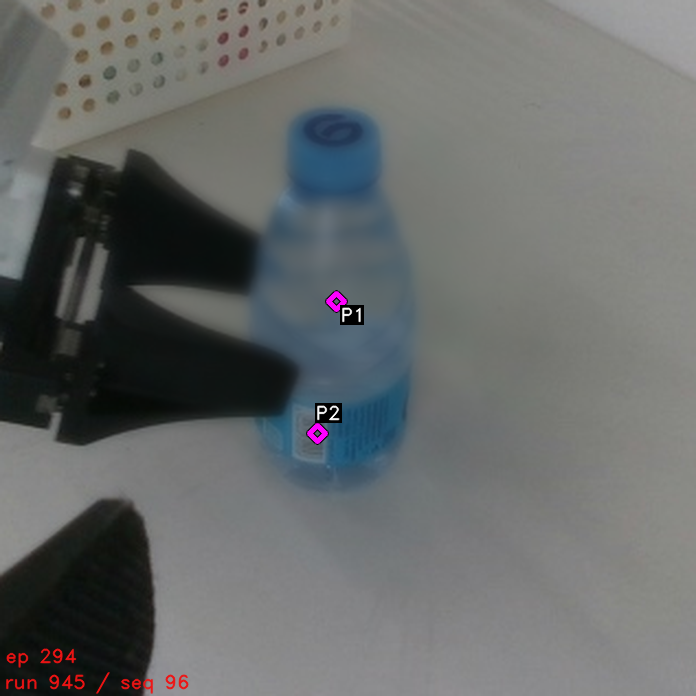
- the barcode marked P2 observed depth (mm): 385
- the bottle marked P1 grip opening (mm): 59
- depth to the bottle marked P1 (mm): 347
